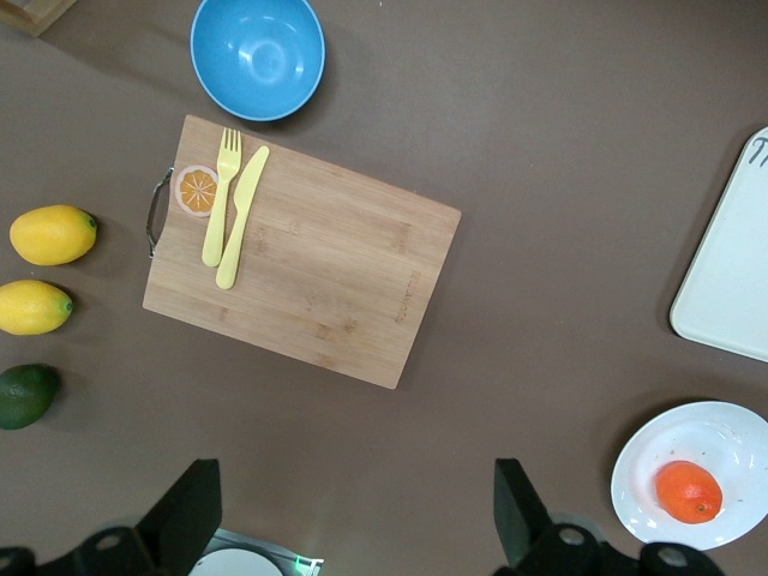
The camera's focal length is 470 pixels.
How far laterally do the gripper fingers have to travel to be aligned with the wooden cutting board located at (345, 251) in m? No need to be exact. Return JSON. Positive means left.
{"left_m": 0.04}
Tell me whether the yellow knife located at (249, 179) sits left of the fingers. Return JSON.
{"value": true}
Vertical misalignment, gripper frame, to the yellow knife located at (249, 179): how much and which way in m? No need to be exact. Return JSON. Use signs: + is down.
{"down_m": -0.16}
